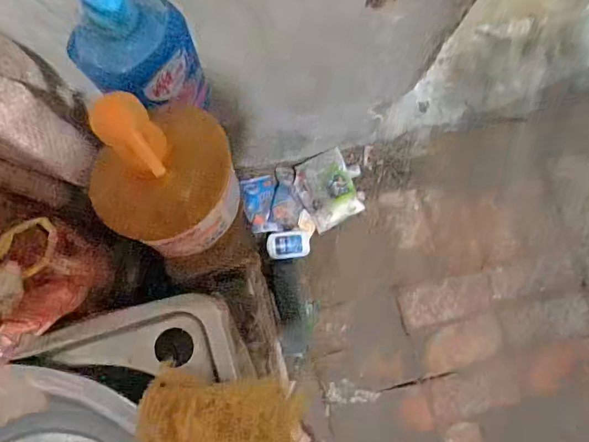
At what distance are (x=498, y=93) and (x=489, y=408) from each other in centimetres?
78.6

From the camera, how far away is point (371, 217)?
1.103 m

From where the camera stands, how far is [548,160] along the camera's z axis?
1.349 m

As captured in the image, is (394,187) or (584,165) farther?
(584,165)

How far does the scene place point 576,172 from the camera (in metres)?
1.257

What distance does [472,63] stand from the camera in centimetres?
115.4

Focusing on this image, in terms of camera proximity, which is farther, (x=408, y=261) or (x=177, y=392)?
(x=408, y=261)

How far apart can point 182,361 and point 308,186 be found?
2.483 ft

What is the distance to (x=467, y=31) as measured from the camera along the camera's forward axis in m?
1.208

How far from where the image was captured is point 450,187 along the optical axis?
117.7 cm

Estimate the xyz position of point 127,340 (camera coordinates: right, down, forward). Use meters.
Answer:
(-0.137, 0.098, 0.359)

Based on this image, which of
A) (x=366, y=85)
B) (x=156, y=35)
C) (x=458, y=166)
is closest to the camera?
(x=156, y=35)

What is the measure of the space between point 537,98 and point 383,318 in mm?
703

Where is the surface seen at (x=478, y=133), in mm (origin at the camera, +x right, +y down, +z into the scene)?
(486, -231, 1157)

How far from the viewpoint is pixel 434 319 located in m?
1.068

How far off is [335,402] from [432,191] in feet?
1.887

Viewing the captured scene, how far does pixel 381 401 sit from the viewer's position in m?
1.027

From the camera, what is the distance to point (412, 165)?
3.717ft

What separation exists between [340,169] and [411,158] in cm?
19.7

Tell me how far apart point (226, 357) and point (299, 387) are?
70.8 cm

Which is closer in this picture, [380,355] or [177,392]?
[177,392]

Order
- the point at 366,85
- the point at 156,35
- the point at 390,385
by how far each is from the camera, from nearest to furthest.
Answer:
the point at 156,35, the point at 366,85, the point at 390,385

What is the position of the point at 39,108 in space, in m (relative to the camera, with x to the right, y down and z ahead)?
(-0.193, -0.086, 0.332)
